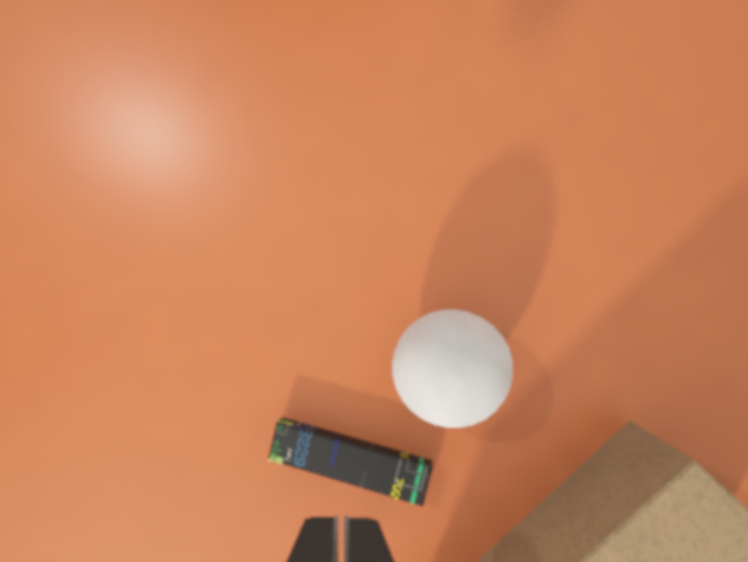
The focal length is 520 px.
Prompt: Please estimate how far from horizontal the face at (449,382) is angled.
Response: 7°.

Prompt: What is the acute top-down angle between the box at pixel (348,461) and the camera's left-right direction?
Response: 13°.

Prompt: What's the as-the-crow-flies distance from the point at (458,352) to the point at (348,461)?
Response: 6 centimeters.

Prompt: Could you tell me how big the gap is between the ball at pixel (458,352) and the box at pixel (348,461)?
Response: 2 centimeters.

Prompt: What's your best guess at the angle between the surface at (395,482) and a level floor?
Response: 0°.

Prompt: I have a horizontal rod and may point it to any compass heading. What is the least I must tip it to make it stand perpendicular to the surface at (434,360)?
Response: 67°.

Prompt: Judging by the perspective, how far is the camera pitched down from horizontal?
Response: 84°.

